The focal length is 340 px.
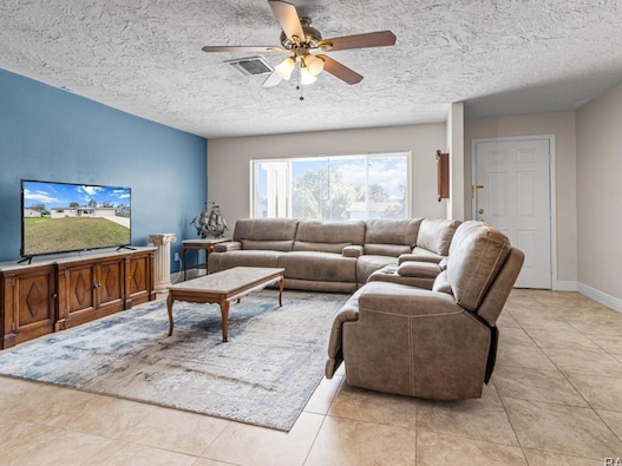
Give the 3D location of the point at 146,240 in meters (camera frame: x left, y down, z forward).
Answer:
(2.31, 0.10, 4.86)

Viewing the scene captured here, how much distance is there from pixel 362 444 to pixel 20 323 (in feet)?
9.63

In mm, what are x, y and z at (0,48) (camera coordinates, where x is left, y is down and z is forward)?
(2473, -1470, 2728)

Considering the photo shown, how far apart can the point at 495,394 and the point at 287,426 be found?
1.22 metres

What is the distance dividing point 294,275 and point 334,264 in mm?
595

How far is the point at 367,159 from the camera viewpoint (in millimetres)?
5579

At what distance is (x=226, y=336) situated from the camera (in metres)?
2.80

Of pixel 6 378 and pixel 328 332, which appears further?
pixel 328 332

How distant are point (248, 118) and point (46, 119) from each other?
234cm

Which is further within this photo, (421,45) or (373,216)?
(373,216)

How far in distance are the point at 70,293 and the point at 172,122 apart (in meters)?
2.86

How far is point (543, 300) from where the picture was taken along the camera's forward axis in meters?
4.24

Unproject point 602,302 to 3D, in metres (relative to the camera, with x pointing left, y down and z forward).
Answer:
(-3.44, 0.82, 4.04)

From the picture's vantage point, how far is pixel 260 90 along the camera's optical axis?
376cm

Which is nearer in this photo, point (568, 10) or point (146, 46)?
point (568, 10)

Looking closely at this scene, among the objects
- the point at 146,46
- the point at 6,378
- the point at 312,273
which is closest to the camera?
the point at 6,378

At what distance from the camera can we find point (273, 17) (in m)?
2.32

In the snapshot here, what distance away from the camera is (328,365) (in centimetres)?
206

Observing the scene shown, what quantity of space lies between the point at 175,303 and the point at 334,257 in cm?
207

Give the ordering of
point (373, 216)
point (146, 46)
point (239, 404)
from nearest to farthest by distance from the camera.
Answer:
point (239, 404) < point (146, 46) < point (373, 216)

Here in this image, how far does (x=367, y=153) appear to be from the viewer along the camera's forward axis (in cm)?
555

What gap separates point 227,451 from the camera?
1.54 metres

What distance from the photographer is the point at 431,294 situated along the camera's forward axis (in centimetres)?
192
